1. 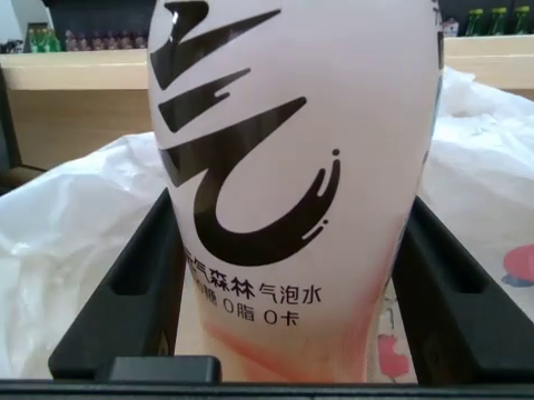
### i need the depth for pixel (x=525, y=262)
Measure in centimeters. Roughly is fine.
20cm.

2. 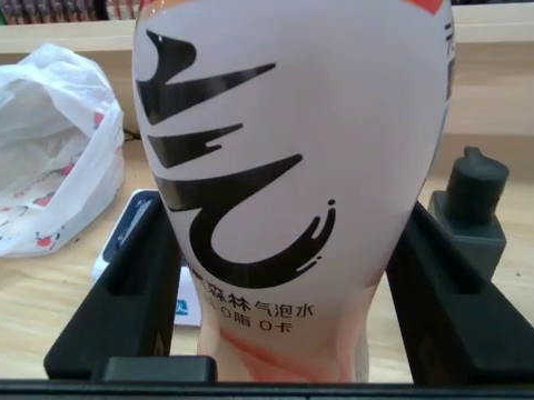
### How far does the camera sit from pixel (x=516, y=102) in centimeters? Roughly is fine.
53cm.

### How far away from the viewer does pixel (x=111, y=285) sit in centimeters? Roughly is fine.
8cm.

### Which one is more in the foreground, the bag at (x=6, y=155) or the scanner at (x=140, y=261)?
The scanner.

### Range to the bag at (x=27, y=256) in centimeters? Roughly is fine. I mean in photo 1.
15cm.

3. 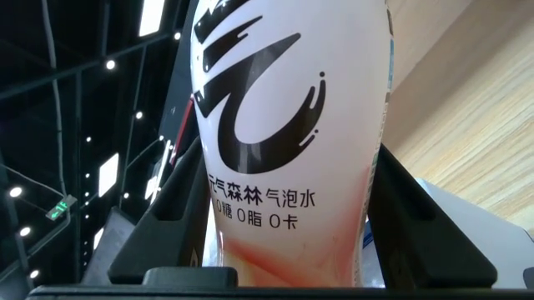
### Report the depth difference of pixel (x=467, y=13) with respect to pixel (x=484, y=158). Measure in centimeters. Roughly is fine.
13cm.

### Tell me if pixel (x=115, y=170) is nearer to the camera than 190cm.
No.

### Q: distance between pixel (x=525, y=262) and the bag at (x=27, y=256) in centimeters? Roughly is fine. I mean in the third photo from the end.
25cm.

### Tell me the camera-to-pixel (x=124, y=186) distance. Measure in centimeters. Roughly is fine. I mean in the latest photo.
437cm.

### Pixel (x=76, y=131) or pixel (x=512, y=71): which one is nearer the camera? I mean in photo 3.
Pixel (x=512, y=71).

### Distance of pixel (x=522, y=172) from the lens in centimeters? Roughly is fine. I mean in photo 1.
15cm.

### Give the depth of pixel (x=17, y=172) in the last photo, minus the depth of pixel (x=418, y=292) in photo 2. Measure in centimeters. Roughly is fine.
261cm.

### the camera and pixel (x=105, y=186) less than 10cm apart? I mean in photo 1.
No.

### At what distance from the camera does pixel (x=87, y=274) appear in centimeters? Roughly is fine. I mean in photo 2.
38cm.

